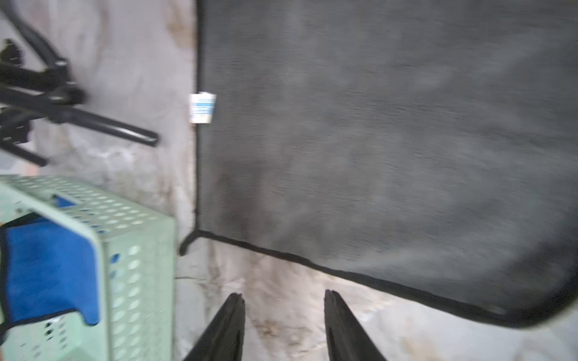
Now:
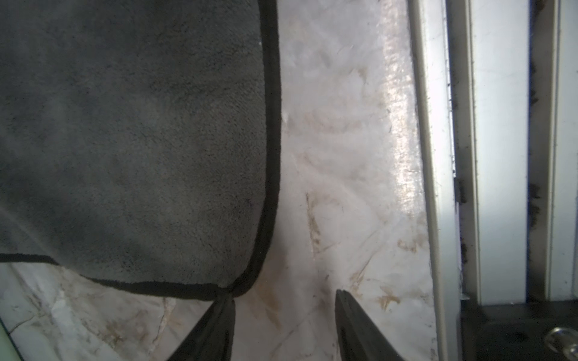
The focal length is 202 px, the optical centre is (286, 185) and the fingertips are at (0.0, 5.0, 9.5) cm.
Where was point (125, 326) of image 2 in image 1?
[283, 329]
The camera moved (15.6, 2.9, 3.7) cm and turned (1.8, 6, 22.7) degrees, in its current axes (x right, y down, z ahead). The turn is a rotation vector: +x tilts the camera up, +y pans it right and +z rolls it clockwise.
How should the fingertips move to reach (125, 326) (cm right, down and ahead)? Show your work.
Same point in image 1: (283, 329)
Lens distortion: small
Corrected for the turn = (283, 329) rotated by (-1.8, -6, -22.7) degrees = (320, 331)
Shift in x = 320 - 125 = 195 px
Pixels from centre = 320 - 286 = 34 px
Depth = (focal length * move right - pixels from centre * move ahead) / shift = (202 * 15.6 - 34 * 3.7) / 195 = (3151.2 - 125.8) / 195 = 3025.4 / 195 = 15.5 cm
Right of the camera ~ -12.3 cm
Down from the camera ~ 10.1 cm
From the fingertips = (right, down, depth) - fingertips = (-12.3, 10.1, 15.5) - (0.0, 5.0, 9.5) = (-12.3, 5.1, 6.0) cm
If I closed now, would that point be between the fingertips? no
